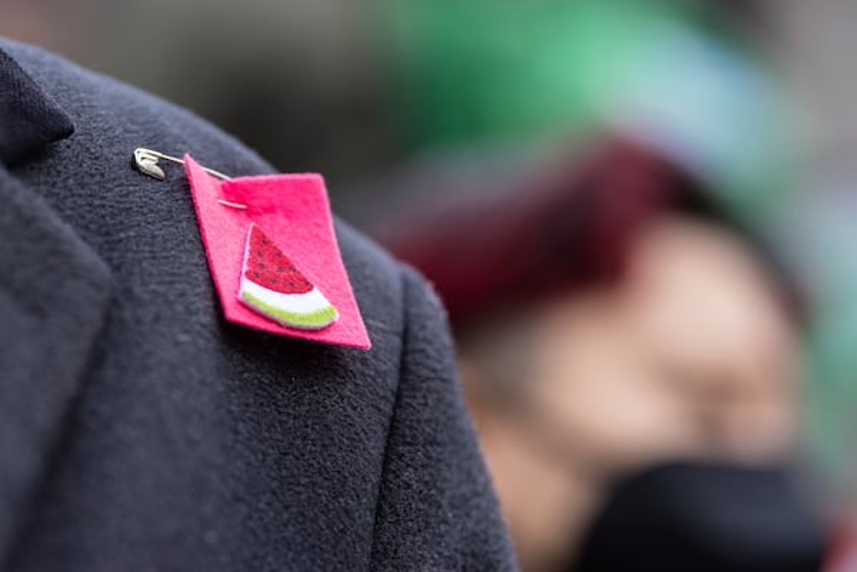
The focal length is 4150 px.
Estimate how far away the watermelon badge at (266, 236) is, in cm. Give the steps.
Opposite edges: (136, 149), (370, 348)
Real size ≈ 7.2 cm
Apparent size = √((370 - 136)² + (348 - 149)²) = 307 px
Distance from the camera = focal length × real size / apparent size = 4150 × 7.2 / 307 = 97.3 cm
